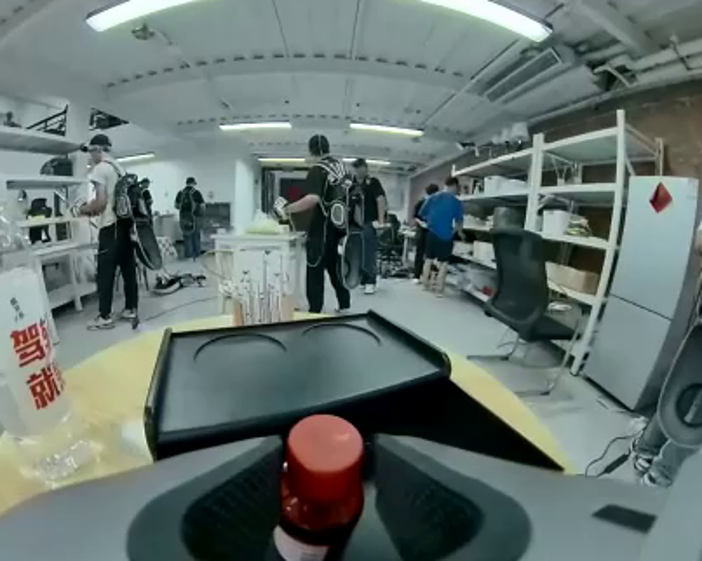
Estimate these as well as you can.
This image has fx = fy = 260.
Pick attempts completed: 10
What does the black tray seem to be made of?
The black tray seems to be made of plastic.
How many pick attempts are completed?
10 pick attempts have been completed.
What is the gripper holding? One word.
Bottle
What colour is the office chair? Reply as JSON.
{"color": "black"}
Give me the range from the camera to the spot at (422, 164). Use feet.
Maybe 16.5 feet.
